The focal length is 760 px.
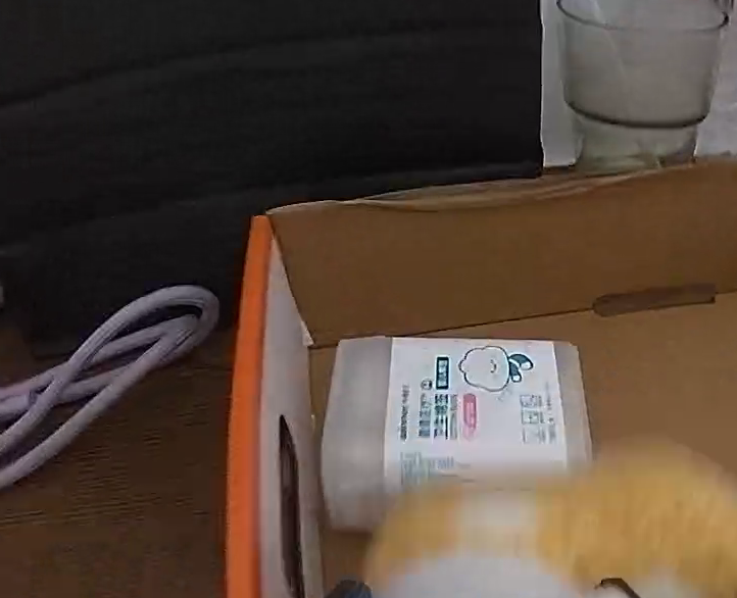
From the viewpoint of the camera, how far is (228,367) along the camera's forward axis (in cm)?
32.7

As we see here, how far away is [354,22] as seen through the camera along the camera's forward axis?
27.6cm

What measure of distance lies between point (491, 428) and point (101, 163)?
0.198 m

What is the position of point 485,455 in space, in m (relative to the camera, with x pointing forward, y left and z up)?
(0.219, -0.034, -0.046)

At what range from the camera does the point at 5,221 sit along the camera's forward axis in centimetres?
31.9

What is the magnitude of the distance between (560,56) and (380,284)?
15.8cm

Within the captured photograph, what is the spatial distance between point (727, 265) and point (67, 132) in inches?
11.34

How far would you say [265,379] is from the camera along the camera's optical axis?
227 millimetres

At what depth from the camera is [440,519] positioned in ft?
0.458

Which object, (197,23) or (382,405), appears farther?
(197,23)

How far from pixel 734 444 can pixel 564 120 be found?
20.6 cm

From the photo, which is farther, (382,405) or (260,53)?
(260,53)

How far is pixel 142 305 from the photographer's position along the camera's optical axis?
0.298m

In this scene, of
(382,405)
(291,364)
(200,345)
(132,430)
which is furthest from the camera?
(200,345)

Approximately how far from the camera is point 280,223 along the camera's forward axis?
0.288m

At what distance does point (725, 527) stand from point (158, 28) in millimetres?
257

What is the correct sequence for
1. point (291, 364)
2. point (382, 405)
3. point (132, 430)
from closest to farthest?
point (382, 405) < point (291, 364) < point (132, 430)

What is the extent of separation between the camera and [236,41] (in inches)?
11.01

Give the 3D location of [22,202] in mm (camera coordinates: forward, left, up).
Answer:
(314, 154, 46)

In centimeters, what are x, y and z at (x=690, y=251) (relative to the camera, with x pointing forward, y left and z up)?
(30.3, -13.5, 2.3)

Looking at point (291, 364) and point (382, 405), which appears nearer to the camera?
point (382, 405)

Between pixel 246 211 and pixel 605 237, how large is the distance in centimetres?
15.0

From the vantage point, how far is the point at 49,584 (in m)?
0.253
